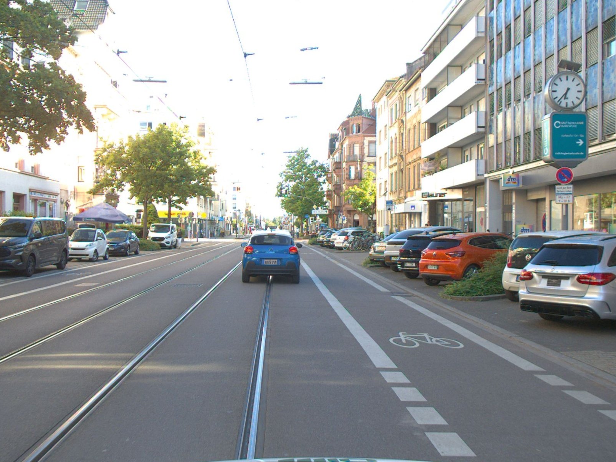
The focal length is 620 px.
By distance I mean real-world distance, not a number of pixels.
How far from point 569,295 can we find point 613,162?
14.5 metres

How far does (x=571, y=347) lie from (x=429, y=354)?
2040mm

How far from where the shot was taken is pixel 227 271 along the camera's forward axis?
22.8 metres

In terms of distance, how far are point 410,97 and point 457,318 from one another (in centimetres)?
4976

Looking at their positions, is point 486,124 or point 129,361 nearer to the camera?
point 129,361

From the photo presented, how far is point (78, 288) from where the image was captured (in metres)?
16.3

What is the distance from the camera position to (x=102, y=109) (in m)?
53.5

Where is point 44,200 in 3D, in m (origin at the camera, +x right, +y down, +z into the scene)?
(-19.59, -2.18, 45.77)

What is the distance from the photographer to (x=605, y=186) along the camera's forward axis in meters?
25.2

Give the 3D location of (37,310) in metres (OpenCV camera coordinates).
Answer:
(-5.15, 1.46, 11.76)

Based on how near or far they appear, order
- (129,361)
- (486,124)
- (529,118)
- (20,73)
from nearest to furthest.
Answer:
1. (129,361)
2. (20,73)
3. (529,118)
4. (486,124)

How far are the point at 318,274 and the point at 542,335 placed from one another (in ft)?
41.7

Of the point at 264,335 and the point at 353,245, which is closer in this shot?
the point at 264,335

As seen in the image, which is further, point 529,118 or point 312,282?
point 529,118

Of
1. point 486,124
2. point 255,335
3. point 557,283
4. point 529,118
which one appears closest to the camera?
point 255,335

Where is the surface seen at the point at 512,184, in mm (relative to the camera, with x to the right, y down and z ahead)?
(9875, -2129, 30260)

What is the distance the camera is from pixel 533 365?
24.3 feet

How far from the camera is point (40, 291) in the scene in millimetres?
15784

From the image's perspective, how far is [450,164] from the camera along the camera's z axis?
44.2m

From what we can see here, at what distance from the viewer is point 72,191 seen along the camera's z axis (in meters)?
52.2

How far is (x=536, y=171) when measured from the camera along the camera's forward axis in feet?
94.9

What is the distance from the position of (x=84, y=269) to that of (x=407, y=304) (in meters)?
16.1

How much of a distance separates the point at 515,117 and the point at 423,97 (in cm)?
2147
